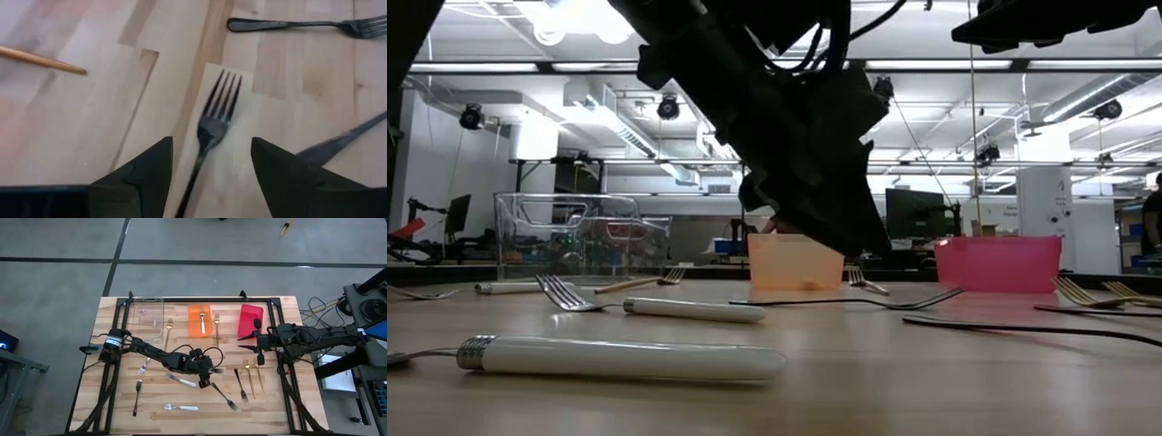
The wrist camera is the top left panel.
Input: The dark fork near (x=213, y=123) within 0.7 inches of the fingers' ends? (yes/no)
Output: No.
